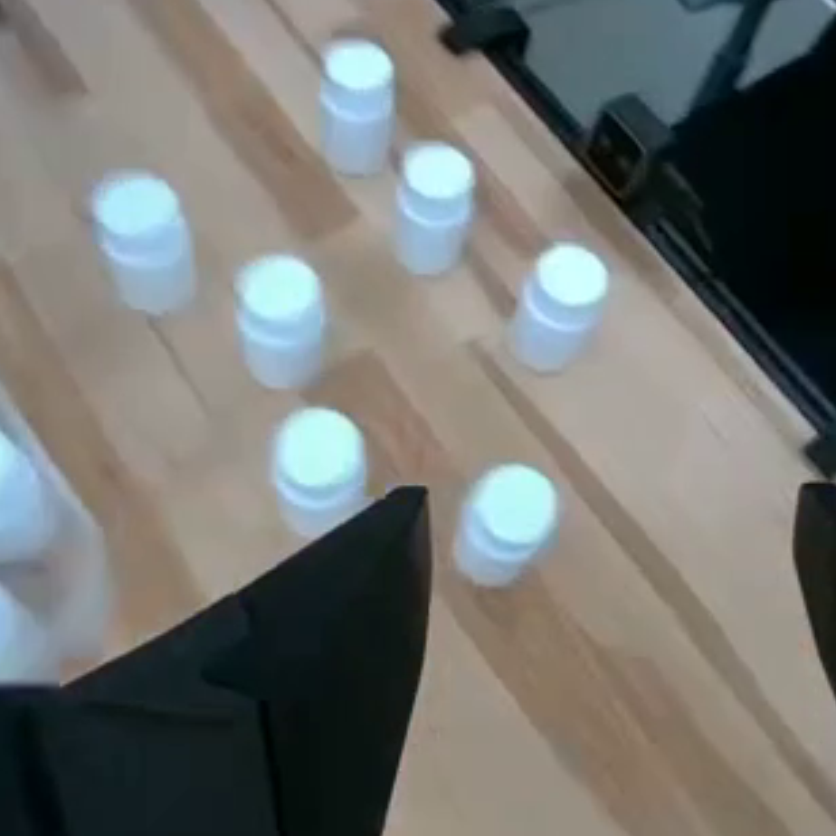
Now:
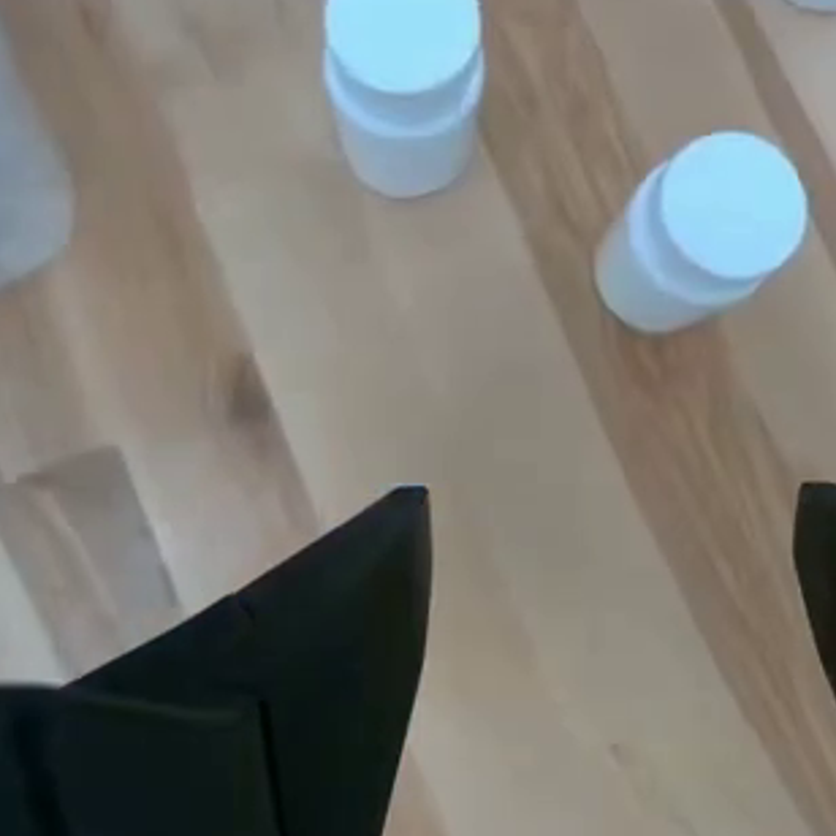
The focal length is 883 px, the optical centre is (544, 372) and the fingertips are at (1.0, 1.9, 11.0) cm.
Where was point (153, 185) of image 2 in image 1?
[163, 565]
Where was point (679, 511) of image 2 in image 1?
[544, 699]
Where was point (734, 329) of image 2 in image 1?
[546, 572]
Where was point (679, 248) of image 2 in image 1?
[494, 532]
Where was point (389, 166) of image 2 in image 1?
[315, 523]
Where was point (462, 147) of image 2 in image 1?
[357, 504]
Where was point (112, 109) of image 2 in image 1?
[130, 523]
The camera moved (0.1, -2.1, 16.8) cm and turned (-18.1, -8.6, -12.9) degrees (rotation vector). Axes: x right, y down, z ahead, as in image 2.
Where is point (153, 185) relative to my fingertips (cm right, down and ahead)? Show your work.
In image 1: (163, 565)
Lens distortion: small
Corrected for the turn = (163, 565) rotated by (18.1, 8.6, 12.9) degrees = (312, 212)
Parallax in x = 312 - 153 = 159 px
Pixels from centre = 312 - 544 = -232 px
Depth = (focal length · move right - pixels from centre · move ahead) / parallax = (883 · 0.1 - (-232) · 16.8) / 159 = (88.3 - (-3897.6)) / 159 = 3985.9 / 159 = 25.1 cm
Right of the camera = (x - centre x) · depth / focal length = (153 - 544) · 25.1 / 883 = -11.1 cm
Down from the camera = (y - centre y) · depth / focal length = (185 - 372) · 25.1 / 883 = -5.3 cm
Offset = (right, down, depth) - fingertips = (-11.1, -5.3, 25.1) - (1.0, 1.9, 11.0) = (-12.1, -7.2, 14.1) cm
Would closing now pinch that exact spot? no
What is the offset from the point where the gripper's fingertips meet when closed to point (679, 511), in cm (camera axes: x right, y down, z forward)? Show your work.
In image 1: (544, 699)
Lens distortion: small
Corrected for the turn = (544, 699) rotated by (18.1, 8.6, 12.9) degrees = (634, 416)
Parallax in y = 416 - 511 = -95 px
Pixels from centre = 416 - 372 = 44 px
Depth = (focal length · move down - pixels from centre · move ahead) / parallax = (883 · (-2.1) - 44 · 16.8) / (-95) = (-1854.3 - 739.2) / (-95) = -2593.5 / (-95) = 27.3 cm
Right of the camera = (x - centre x) · depth / focal length = (679 - 544) · 27.3 / 883 = 4.2 cm
Down from the camera = (y - centre y) · depth / focal length = (511 - 372) · 27.3 / 883 = 4.3 cm
Offset = (right, down, depth) - fingertips = (4.2, 4.3, 27.3) - (1.0, 1.9, 11.0) = (3.2, 2.4, 16.3) cm
Would closing now pinch that exact spot? no
